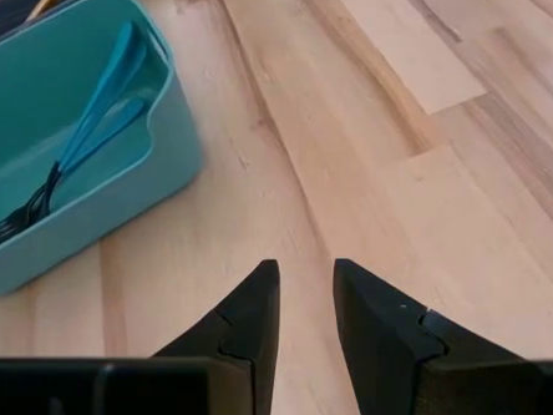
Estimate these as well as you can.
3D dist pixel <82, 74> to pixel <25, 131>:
2.6 inches
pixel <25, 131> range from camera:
12.3 inches
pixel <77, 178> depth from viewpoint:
11.8 inches
